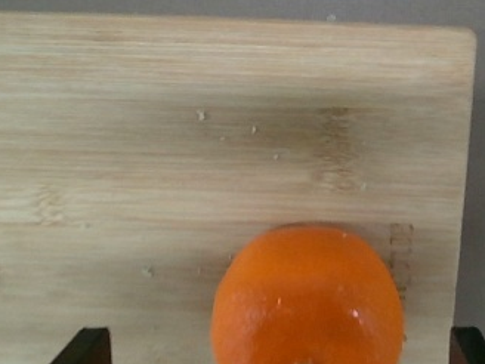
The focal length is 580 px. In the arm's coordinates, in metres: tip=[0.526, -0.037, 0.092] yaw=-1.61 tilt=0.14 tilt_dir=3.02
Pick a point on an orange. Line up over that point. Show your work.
Orange: at (309, 324)
Going straight down, the gripper lands at: (291, 268)
Error right in the image ≈ 0.007 m
Error up in the image ≈ -0.015 m
Image right, in the arm's axes = (cos(yaw), sin(yaw)) = (cos(-1.61), sin(-1.61)) = (-0.039, -0.999)
Image up, in the arm's axes = (-sin(yaw), cos(yaw)) = (0.999, -0.039)
Move = error right × image right + error up × image up = 0.007 × (-0.039, -0.999) + (-0.015) × (0.999, -0.039) = (-0.015, -0.006) m
Target = tip + move = (0.526, -0.037) + (-0.015, -0.006) = (0.511, -0.043) m
Distance to move = √((-0.015)² + (-0.006)²) = 0.016 m
Lined up to begin with (within 0.02 m)? 0.016 < 0.02, so yes
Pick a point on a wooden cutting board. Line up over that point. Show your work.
Wooden cutting board: at (138, 178)
Going straight down, the gripper lands at: (291, 268)
Error right in the image ≈ -0.067 m
Error up in the image ≈ 0.021 m
Image right, in the arm's axes = (cos(yaw), sin(yaw)) = (cos(-1.61), sin(-1.61)) = (-0.039, -0.999)
Image up, in the arm's axes = (-sin(yaw), cos(yaw)) = (0.999, -0.039)
Move = error right × image right + error up × image up = -0.067 × (-0.039, -0.999) + 0.021 × (0.999, -0.039) = (0.024, 0.066) m
Target = tip + move = (0.526, -0.037) + (0.024, 0.066) = (0.550, 0.029) m
Distance to move = √(0.024² + 0.066²) = 0.070 m
Lined up to begin with (within 0.02 m)? 0.070 ≥ 0.02, so no
